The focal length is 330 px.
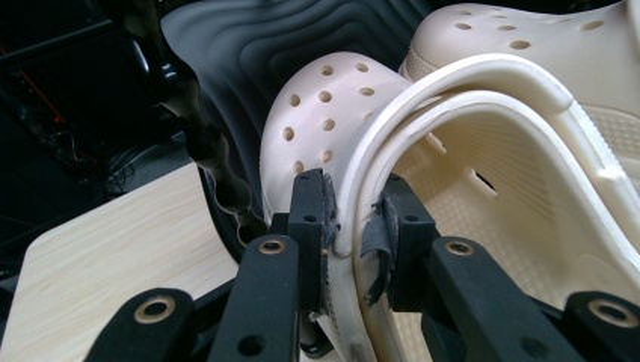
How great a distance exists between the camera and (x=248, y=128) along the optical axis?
271mm

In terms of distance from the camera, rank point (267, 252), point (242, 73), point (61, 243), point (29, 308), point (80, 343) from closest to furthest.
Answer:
point (267, 252) < point (242, 73) < point (80, 343) < point (29, 308) < point (61, 243)

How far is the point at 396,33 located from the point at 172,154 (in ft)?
5.159

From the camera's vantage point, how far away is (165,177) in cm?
48.7

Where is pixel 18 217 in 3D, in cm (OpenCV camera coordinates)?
(-109.0, 13.7, 117.9)

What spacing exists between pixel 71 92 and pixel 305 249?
186.2 cm

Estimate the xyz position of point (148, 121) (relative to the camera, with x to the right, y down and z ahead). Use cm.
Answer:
(-84.1, -29.3, 161.1)

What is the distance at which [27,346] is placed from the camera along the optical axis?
32.1 cm

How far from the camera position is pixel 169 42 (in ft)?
0.933

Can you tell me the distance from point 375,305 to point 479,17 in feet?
0.572

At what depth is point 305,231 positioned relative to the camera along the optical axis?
7.7 cm

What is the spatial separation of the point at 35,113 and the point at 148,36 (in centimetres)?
178.5

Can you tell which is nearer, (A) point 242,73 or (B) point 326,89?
(B) point 326,89

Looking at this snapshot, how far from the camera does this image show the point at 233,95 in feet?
0.890

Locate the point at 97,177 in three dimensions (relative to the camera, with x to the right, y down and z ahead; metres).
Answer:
(-1.011, -0.015, 1.483)

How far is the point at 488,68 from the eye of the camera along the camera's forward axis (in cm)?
8.9

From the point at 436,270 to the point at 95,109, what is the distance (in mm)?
1879

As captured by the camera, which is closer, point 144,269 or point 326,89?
point 326,89

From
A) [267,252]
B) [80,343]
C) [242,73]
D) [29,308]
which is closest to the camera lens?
[267,252]

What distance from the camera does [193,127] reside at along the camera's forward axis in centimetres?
12.4

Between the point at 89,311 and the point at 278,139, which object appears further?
the point at 89,311

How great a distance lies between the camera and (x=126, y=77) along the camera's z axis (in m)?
1.457

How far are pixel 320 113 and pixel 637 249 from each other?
117 mm
